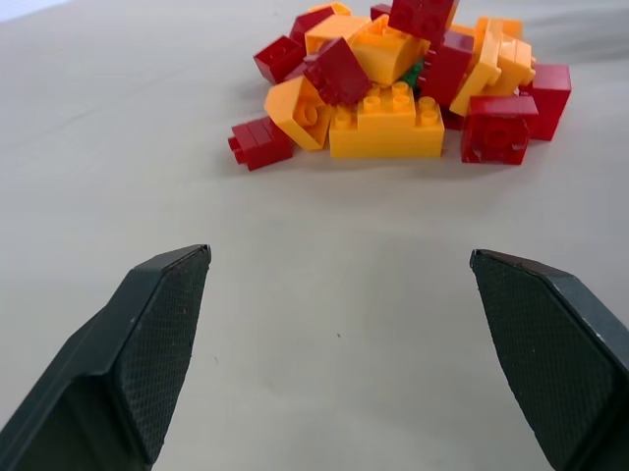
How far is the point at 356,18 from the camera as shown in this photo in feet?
0.785

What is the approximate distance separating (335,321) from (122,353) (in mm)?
99

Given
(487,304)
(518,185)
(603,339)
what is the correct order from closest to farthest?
1. (603,339)
2. (487,304)
3. (518,185)

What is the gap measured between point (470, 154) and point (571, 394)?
0.170m

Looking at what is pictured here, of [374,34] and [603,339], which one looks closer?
[603,339]

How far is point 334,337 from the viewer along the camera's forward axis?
14.4cm

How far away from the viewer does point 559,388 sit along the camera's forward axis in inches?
2.65

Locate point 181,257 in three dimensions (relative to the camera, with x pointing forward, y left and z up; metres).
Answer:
(0.086, 0.029, -0.005)

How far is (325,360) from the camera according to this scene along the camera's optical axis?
5.44 inches

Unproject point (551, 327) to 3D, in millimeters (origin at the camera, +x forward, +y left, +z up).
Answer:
(70, -43, -17)

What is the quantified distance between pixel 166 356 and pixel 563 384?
0.235 ft

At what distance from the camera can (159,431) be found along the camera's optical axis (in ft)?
0.229

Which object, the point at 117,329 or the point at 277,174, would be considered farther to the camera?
the point at 277,174

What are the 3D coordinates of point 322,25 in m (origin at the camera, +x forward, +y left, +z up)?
(0.241, -0.006, 0.134)

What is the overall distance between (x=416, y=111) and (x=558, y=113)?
0.254 feet

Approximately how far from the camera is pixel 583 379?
6.2 cm

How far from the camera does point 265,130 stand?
228mm

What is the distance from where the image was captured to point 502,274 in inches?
3.47

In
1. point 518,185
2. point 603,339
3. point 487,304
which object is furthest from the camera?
point 518,185

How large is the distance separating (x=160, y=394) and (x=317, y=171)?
0.569 feet

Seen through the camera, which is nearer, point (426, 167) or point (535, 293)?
point (535, 293)

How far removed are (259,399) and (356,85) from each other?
0.544 feet

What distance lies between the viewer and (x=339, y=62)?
0.204 meters
